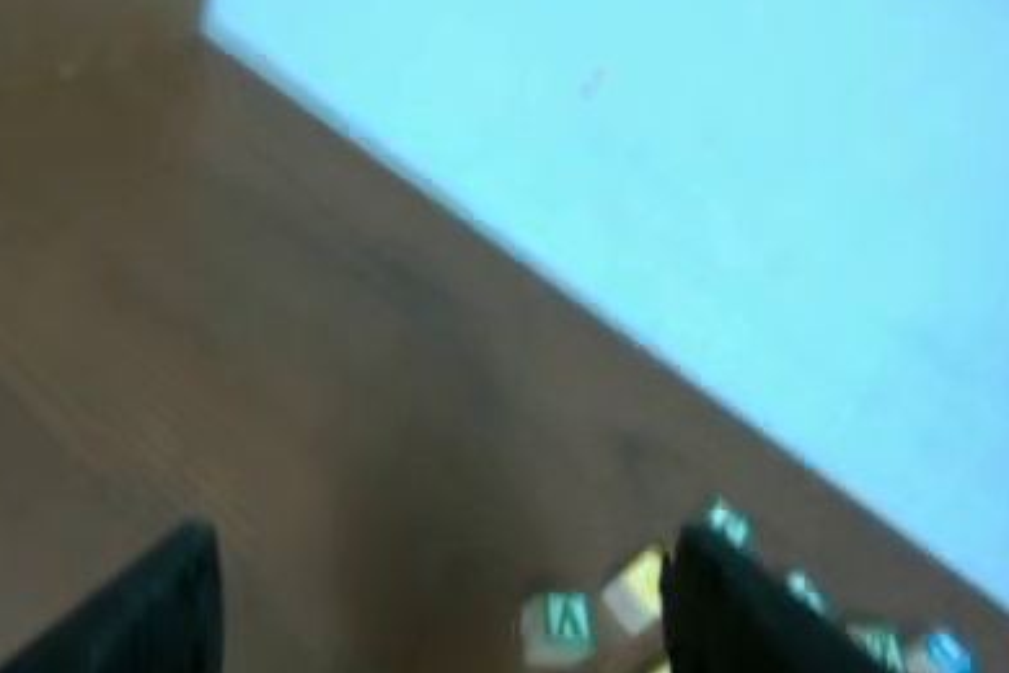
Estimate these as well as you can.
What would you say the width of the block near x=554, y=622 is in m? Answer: 0.040 meters
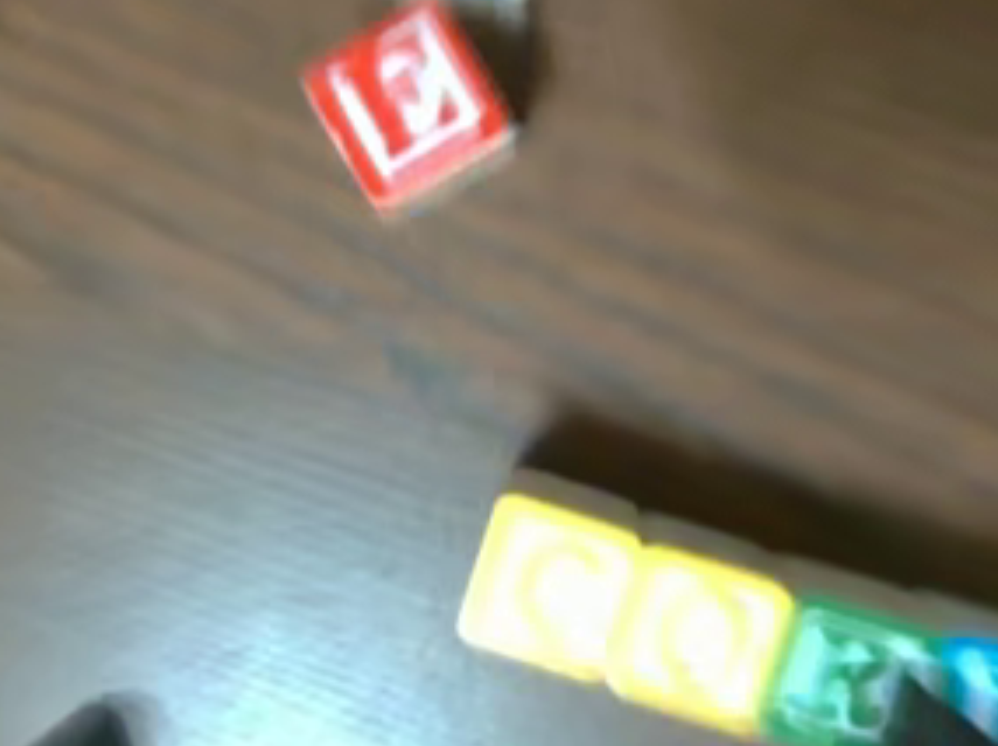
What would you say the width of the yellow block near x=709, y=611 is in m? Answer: 0.030 meters
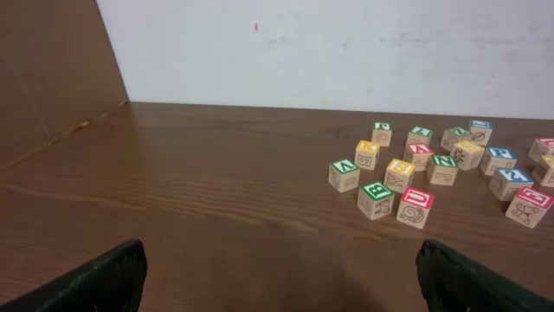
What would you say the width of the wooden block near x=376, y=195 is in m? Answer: 0.040 meters
